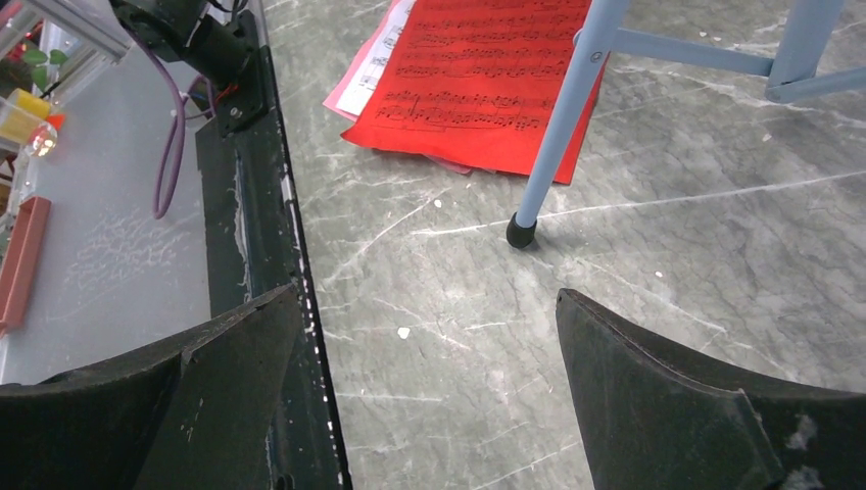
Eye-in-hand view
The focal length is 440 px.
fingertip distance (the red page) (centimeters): 26.7
